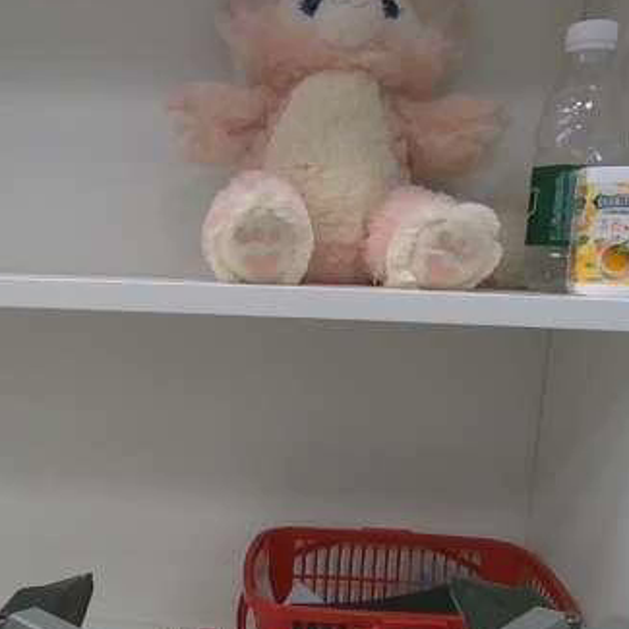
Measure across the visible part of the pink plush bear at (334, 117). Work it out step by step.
True size: about 23.1 cm
Edges: (179, 120), (496, 115)
Size in the image = sqrt((496 - 179)^2 + (120 - 115)^2) = 317 px
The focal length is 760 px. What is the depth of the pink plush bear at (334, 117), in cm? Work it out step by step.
Depth = focal length * true size / size in the image = 760 * 23.1 / 317 = 55.4 cm
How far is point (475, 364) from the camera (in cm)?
68.1
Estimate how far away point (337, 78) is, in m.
0.54
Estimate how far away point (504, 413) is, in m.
0.69
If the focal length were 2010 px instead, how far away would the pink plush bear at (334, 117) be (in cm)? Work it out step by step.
Depth = focal length * true size / size in the image = 2010 * 23.1 / 317 = 146.5 cm
